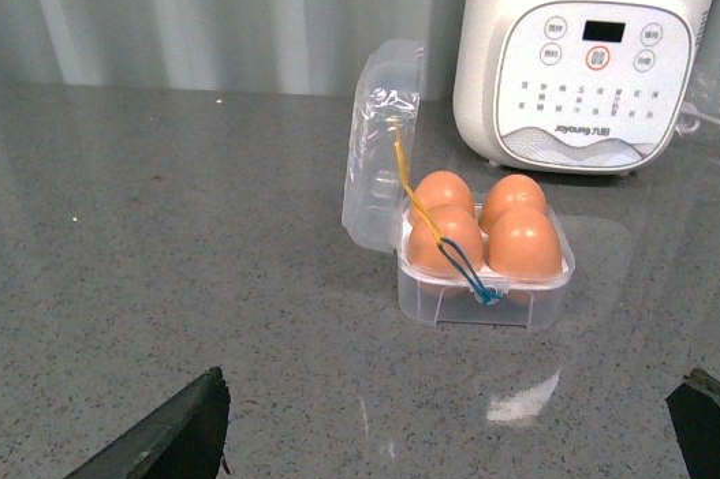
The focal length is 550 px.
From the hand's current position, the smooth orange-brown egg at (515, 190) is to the right.
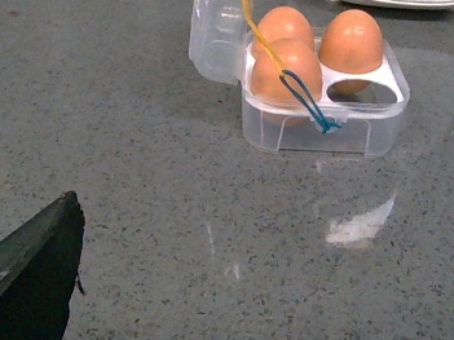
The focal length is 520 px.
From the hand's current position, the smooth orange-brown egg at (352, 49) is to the right.
